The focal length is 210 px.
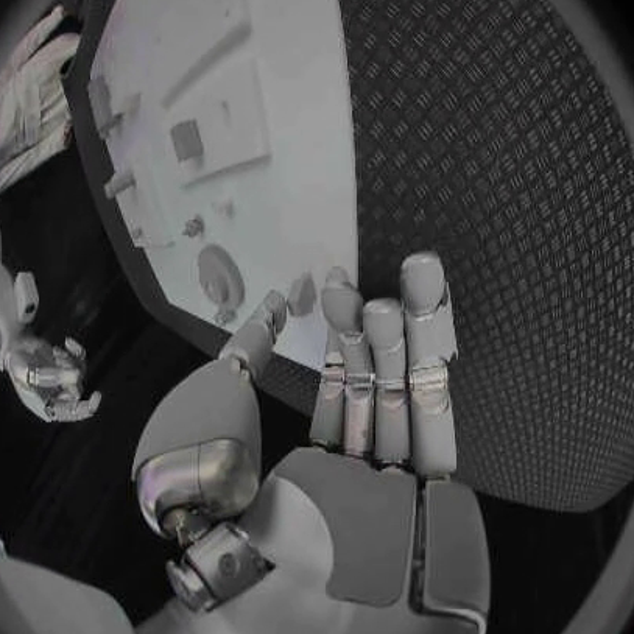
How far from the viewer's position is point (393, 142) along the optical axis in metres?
0.087

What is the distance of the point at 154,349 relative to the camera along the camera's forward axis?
995 mm

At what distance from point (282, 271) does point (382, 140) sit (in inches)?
4.34

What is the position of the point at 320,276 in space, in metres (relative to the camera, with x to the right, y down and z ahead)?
(0.002, -0.024, 0.157)

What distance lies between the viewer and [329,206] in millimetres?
124

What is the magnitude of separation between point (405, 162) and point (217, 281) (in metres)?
0.180

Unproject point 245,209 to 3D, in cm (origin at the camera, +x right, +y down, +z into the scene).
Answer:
(-5.6, -6.9, 15.3)

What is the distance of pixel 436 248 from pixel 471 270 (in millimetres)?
22

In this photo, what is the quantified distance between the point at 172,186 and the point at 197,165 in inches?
2.51

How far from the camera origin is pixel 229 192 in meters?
0.150

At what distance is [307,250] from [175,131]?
0.396 feet

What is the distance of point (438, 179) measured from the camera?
85 mm

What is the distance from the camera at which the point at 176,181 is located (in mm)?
166

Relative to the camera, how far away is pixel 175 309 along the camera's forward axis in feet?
1.268

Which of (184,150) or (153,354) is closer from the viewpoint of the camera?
(184,150)

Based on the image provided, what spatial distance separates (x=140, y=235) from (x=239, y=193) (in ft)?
0.713

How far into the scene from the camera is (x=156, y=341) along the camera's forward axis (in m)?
1.035

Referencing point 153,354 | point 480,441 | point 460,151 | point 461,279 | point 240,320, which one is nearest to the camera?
point 460,151

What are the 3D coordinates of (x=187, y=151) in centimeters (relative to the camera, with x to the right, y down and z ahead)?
(-9.0, -9.5, 11.6)

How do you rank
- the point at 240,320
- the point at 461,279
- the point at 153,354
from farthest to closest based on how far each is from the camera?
1. the point at 153,354
2. the point at 240,320
3. the point at 461,279

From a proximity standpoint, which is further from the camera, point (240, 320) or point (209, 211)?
point (240, 320)

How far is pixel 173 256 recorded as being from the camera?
25.7 cm

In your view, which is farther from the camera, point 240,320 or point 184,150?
point 240,320
